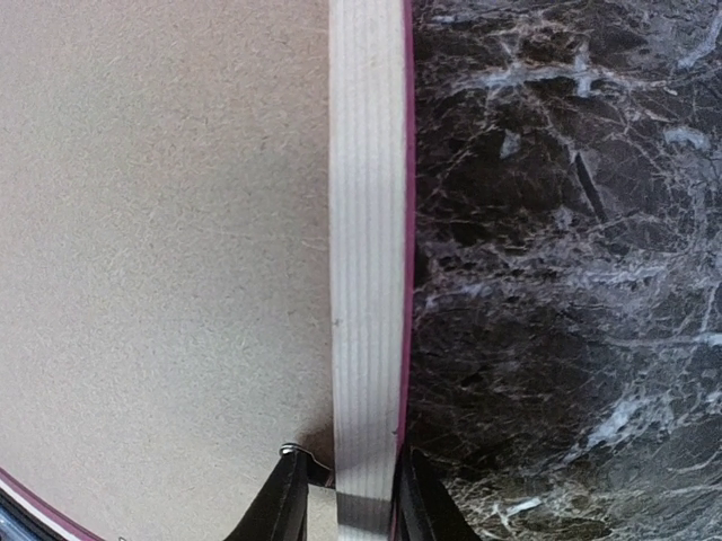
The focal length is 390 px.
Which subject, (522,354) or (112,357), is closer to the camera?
(522,354)

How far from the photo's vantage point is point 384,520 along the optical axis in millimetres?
62

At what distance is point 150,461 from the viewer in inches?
4.96

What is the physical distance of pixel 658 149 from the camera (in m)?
0.068

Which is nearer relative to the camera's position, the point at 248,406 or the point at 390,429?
the point at 390,429

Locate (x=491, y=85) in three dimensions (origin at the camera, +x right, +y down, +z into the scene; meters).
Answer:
(0.031, -0.041, 0.075)

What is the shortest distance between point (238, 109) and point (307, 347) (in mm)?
63

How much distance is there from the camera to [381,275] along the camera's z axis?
0.252 ft

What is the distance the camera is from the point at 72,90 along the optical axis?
3.87 inches

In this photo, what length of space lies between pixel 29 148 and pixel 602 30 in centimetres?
18.9

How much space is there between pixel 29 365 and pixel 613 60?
244mm

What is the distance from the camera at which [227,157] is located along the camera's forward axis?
0.299 ft

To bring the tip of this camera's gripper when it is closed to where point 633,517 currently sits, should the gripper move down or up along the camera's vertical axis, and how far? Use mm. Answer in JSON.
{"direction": "down", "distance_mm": 32}

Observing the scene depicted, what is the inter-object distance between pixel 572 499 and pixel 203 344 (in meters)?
0.123

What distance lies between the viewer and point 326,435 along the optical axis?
0.335ft

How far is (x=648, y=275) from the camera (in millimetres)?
75

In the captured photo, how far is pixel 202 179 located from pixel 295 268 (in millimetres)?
34

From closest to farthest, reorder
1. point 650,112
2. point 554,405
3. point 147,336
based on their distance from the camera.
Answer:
point 650,112, point 554,405, point 147,336

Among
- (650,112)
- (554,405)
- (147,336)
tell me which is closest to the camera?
(650,112)

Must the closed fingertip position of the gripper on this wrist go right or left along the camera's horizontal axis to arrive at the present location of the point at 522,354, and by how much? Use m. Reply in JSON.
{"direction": "right", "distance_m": 0.042}

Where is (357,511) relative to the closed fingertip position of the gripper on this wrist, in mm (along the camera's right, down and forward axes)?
(1, 10, -7)

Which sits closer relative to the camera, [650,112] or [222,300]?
[650,112]

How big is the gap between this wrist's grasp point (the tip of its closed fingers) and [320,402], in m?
0.020

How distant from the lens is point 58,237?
0.113 metres

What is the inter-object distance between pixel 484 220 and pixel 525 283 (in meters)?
0.018

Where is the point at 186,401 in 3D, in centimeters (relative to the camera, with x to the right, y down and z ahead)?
(-5.3, 4.2, 11.2)

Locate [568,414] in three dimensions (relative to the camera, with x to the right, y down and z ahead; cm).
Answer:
(5.8, 3.8, 8.7)
